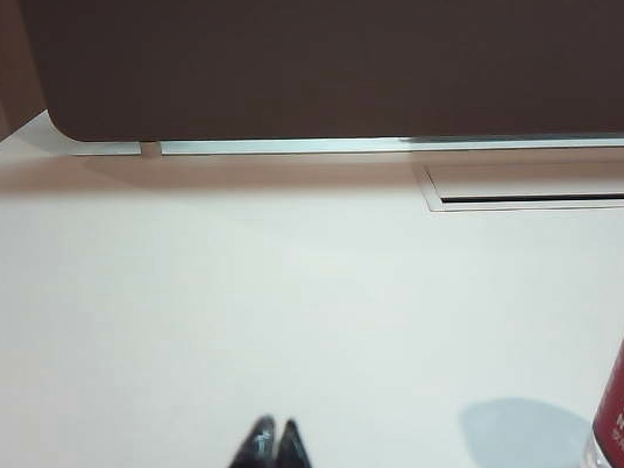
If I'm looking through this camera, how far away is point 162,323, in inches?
approximately 14in

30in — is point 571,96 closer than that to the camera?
yep

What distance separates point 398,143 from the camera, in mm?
approximately 643mm

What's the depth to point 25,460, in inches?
approximately 11in

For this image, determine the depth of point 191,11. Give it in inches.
approximately 21in

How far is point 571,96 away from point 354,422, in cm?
approximately 47cm

